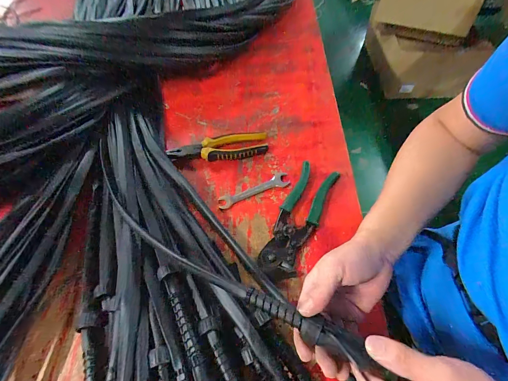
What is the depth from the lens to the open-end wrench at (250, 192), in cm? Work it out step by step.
Edges: (218, 207), (289, 180)
Actual size across the view ≈ 13.5 cm
Apparent size = √((289 - 218)² + (207 - 180)²) = 76 px
Focal length ≈ 270 px
Distance from the camera = focal length × actual size / apparent size = 270 × 13.5 / 76 = 48.0 cm
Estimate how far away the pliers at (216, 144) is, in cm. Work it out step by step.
Edges: (166, 152), (267, 144)
Actual size across the view ≈ 20.0 cm
Apparent size = √((267 - 166)² + (152 - 144)²) = 101 px
Distance from the camera = focal length × actual size / apparent size = 270 × 20.0 / 101 = 53.5 cm
